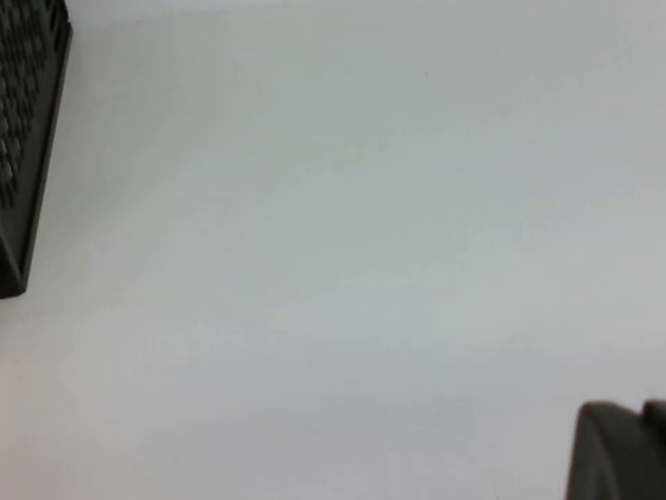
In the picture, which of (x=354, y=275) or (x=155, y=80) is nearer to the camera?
(x=354, y=275)

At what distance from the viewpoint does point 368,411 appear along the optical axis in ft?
1.036

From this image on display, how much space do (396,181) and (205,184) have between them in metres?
0.096

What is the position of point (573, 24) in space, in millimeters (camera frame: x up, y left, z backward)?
(139, -147, -528)

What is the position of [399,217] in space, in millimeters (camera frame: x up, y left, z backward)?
(15, -31, -399)

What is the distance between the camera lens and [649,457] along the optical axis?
98 millimetres

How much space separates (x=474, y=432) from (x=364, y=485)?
4.5 centimetres

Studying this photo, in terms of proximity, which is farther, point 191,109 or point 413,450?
point 191,109

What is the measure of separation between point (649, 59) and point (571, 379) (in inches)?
9.77

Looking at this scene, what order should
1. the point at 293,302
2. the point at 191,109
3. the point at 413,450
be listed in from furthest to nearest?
1. the point at 191,109
2. the point at 293,302
3. the point at 413,450

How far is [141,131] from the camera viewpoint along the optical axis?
465 mm

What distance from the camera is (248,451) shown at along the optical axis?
12.02 inches

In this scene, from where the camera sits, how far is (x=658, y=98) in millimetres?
462

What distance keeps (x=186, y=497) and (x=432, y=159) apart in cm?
21.7

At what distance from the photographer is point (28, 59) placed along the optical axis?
0.437 metres

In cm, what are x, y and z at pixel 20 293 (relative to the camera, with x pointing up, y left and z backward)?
(-1.9, 13.8, -37.0)

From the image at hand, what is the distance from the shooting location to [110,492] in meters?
0.296

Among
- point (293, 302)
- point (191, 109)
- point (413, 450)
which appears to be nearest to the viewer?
point (413, 450)

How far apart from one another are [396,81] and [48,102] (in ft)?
0.650

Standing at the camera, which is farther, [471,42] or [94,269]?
[471,42]

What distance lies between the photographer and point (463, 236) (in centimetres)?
38.6

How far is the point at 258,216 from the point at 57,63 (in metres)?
0.190

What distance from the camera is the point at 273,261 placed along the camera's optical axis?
1.247ft
